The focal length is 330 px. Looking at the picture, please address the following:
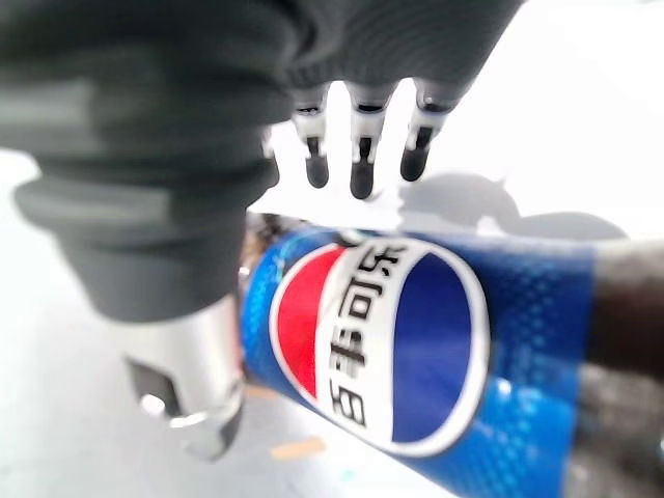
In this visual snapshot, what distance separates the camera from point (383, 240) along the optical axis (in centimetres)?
8.6

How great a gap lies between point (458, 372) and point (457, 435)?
0.013 meters

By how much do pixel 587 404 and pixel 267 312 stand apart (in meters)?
0.073

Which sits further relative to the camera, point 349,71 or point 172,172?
point 349,71

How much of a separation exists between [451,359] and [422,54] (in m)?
0.074

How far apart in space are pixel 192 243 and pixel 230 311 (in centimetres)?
2.1

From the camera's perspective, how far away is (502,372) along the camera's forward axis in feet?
0.204

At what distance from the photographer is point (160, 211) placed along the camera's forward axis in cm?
6.9

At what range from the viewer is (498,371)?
0.063 metres

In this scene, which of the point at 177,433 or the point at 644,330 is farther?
the point at 177,433

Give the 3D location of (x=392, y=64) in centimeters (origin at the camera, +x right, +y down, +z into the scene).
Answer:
(2.0, -5.3, 8.8)

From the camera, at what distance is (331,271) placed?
0.086 meters

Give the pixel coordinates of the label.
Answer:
[414,342]

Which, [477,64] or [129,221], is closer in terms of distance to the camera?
[129,221]

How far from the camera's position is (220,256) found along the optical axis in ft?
0.251

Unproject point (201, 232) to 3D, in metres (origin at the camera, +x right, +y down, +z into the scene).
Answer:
(-0.025, -0.007, 0.073)

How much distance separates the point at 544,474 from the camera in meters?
0.054

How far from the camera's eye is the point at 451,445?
0.231ft
